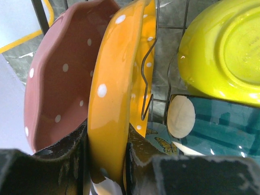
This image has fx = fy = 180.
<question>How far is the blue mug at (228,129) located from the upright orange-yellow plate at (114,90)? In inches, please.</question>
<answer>~4.1in</answer>
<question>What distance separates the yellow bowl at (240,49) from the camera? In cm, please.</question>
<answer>~13.4cm</answer>
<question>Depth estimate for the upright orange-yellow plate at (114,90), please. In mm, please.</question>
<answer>~91mm</answer>
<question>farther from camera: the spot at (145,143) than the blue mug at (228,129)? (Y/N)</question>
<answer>N</answer>
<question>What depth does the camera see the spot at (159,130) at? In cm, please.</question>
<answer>~26.8cm</answer>
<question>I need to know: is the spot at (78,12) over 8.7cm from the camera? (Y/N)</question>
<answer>Y</answer>
